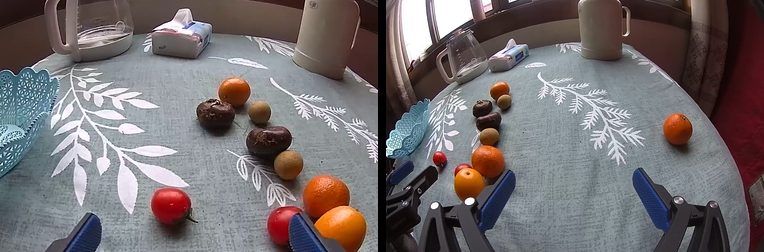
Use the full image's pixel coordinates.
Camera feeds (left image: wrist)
Which is more close to camera, the cream thermos @ column 329, row 23 or the small orange @ column 234, row 91? The small orange
Jaw opening for the red tomato @ column 171, row 206? Roughly is fine. 3 cm
What's the z-distance of the red tomato @ column 171, row 206 from the camera? Roughly is fine. 15 cm
